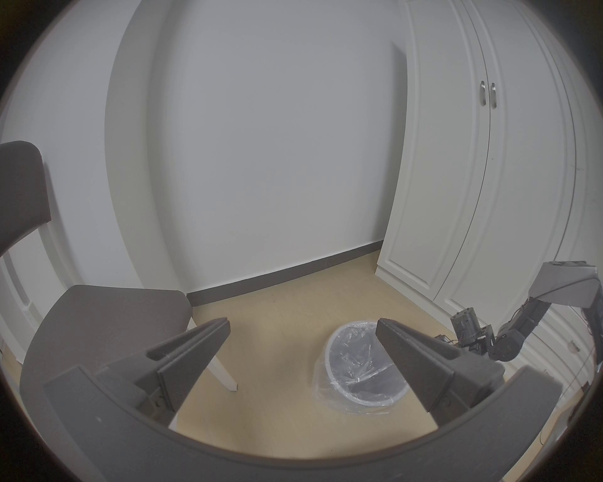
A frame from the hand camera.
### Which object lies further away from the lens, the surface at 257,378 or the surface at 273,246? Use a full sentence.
In terms of distance to the camera, between the surface at 257,378 and the surface at 273,246 the larger belongs to the surface at 273,246.

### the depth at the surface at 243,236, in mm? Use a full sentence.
Seen from the camera, the surface at 243,236 lies at a depth of 682mm.

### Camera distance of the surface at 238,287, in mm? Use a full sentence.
The camera sees the surface at 238,287 at a depth of 768mm.

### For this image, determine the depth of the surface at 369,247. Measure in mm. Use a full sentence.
From where the picture was taken, the surface at 369,247 is about 1205mm away.

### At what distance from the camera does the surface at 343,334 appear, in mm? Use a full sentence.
Relative to the camera, the surface at 343,334 sits at a depth of 395mm.

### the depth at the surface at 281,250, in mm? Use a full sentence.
The distance between the lens and the surface at 281,250 is 817mm.

